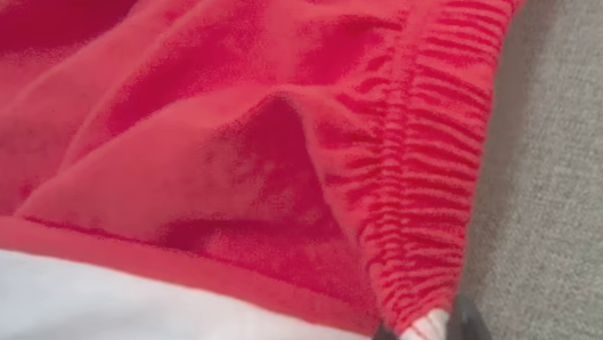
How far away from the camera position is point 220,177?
131 mm

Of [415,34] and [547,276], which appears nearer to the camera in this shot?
[547,276]

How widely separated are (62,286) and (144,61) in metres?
0.056

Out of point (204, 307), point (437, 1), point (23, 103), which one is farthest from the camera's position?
point (23, 103)

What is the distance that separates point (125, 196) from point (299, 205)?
4.0 centimetres

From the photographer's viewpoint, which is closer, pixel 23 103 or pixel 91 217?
pixel 91 217

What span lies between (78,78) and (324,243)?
83 mm

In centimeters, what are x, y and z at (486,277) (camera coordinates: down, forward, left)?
(2.1, 10.9, -3.7)

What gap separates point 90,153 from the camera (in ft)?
0.489

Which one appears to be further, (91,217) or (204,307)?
(91,217)

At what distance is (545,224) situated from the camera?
0.365 ft

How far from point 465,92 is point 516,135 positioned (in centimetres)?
1.9

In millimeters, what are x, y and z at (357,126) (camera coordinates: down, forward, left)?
(-9, 121, -12)

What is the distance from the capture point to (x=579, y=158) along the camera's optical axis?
11.9 centimetres

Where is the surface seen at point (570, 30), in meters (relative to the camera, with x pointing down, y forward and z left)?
(-0.039, 0.150, -0.072)

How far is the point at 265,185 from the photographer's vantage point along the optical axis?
0.425 ft

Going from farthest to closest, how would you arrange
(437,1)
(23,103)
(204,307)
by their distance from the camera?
1. (23,103)
2. (437,1)
3. (204,307)

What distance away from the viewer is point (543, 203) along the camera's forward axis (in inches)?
4.52

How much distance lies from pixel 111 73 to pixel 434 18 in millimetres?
83

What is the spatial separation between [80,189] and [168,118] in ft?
0.091

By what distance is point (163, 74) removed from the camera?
0.151m

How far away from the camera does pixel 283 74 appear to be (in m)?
0.140

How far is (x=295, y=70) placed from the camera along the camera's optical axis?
0.139 m
